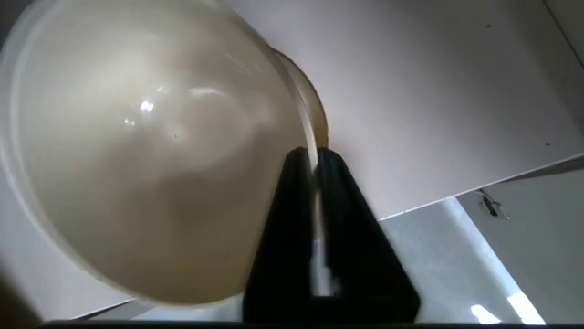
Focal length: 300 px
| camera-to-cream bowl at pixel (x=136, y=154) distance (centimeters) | 17.7 |
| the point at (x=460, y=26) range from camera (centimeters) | 18.5 |
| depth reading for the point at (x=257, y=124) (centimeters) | 16.8 |
